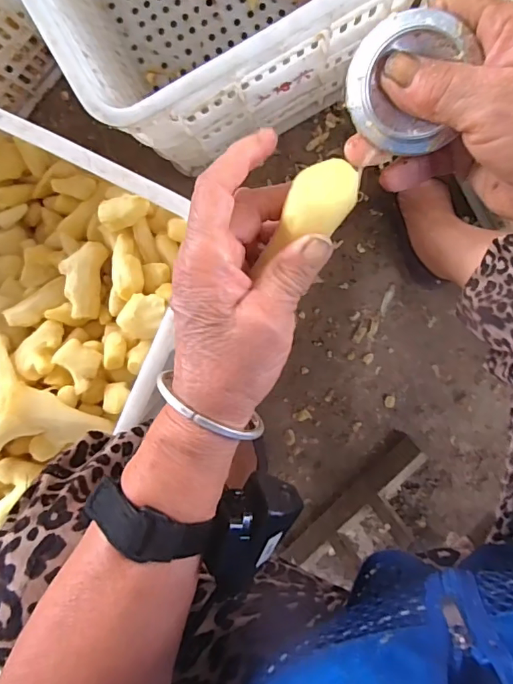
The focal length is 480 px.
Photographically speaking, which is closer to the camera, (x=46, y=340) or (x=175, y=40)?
(x=46, y=340)

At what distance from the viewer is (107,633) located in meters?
0.250

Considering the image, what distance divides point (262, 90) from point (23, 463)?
0.465 meters

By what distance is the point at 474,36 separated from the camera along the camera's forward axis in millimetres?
207

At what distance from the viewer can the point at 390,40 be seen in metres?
0.211

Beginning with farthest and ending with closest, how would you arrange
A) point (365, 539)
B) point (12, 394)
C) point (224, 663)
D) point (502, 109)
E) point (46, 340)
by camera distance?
point (365, 539), point (46, 340), point (12, 394), point (224, 663), point (502, 109)

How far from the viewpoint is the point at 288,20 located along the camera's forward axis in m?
0.375

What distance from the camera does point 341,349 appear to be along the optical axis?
2.343 feet

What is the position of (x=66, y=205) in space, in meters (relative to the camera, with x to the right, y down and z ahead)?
(-0.237, -0.173, 0.594)

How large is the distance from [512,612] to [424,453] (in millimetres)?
512

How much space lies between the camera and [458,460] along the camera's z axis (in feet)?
2.385

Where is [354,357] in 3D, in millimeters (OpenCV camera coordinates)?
(149, 22, 713)

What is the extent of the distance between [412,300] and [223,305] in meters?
0.523

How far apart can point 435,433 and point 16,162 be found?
2.215 feet

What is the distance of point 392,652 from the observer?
0.227m

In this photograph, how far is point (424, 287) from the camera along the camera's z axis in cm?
68.8

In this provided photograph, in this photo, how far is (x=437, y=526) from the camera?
2.458 ft

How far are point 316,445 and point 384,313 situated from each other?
228 millimetres

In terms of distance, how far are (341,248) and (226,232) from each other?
0.463 m

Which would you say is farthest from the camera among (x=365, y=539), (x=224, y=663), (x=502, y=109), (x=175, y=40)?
(x=365, y=539)

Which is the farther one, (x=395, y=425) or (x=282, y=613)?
(x=395, y=425)

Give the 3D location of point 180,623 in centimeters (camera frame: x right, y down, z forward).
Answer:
(-4.2, 15.7, 28.1)
